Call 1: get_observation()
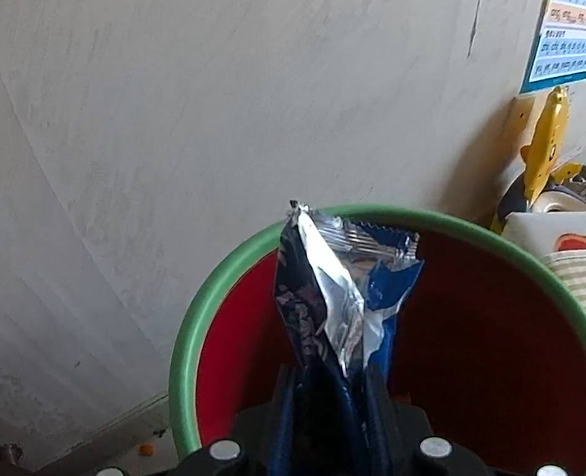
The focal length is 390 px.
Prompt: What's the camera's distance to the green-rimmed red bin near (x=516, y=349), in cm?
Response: I'd estimate 23.1 cm.

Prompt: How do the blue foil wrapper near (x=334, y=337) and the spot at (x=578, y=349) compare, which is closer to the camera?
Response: Closer: the blue foil wrapper near (x=334, y=337)

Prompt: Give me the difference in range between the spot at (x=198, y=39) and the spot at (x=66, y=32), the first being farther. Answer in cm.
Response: Around 6.5 cm deeper.

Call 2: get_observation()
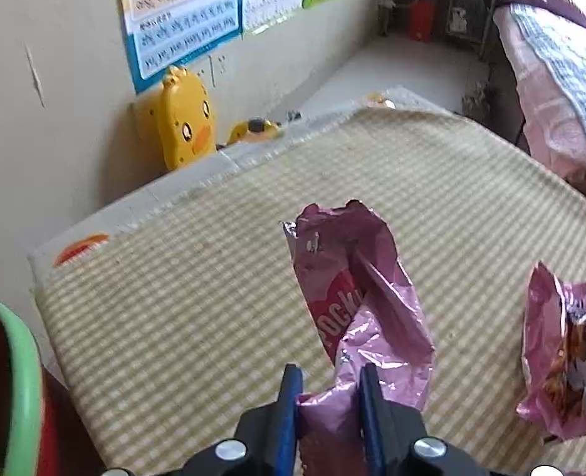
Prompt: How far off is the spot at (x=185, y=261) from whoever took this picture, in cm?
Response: Roughly 30.9 cm.

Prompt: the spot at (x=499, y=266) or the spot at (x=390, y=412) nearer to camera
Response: The spot at (x=390, y=412).

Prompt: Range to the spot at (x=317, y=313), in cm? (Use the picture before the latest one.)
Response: Depth: 11.4 cm.

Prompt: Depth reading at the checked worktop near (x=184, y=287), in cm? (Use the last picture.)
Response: It's about 29.1 cm away.

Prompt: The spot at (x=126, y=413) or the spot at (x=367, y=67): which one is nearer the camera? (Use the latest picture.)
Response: The spot at (x=126, y=413) is closest.

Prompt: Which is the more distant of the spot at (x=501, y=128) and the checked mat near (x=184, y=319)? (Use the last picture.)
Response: The spot at (x=501, y=128) is more distant.

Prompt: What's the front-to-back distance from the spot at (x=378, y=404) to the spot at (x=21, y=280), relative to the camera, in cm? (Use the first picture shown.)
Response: by 21.8 cm

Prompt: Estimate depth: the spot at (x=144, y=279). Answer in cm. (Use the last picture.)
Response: Estimated at 29.7 cm.

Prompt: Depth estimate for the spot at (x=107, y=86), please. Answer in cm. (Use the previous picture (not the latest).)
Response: The depth is 26.1 cm.

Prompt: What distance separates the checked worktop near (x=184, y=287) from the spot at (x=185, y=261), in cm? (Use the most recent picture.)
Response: The distance is about 2.7 cm.

